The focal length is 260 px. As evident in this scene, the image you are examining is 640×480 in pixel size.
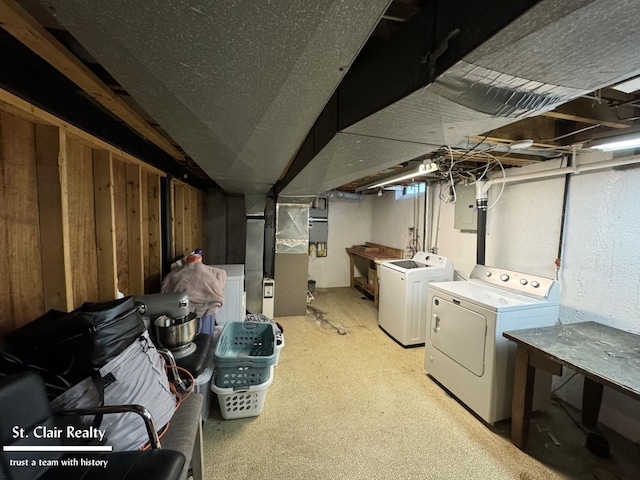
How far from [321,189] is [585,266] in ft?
7.90

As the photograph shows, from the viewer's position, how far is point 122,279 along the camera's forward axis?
199cm

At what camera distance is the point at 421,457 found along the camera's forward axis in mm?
1630

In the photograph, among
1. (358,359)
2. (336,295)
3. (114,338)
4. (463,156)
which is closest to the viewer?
(114,338)

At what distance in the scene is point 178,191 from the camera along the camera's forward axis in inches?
118

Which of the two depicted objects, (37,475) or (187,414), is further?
(187,414)

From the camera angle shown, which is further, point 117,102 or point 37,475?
point 117,102

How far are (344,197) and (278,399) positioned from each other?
3847 mm

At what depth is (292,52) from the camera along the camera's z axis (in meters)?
0.63

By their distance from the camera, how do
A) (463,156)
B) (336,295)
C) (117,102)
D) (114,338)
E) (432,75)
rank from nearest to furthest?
(432,75), (114,338), (117,102), (463,156), (336,295)

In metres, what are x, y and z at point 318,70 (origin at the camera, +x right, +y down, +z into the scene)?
(0.00, -0.47, 0.71)

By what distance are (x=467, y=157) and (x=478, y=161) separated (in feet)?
2.02

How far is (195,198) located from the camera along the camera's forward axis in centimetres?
385

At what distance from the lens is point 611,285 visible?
189 centimetres

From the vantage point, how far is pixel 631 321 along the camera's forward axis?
179cm

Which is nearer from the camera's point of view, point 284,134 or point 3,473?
point 3,473

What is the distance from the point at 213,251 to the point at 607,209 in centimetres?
486

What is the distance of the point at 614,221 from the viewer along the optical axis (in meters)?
1.88

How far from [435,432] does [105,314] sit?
7.10ft

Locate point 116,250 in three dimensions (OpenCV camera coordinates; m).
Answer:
(-1.48, 0.08, 1.86)

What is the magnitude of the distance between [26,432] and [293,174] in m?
1.97

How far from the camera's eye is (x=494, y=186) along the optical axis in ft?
9.25

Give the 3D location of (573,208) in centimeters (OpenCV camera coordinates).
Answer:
(211, -26, 213)
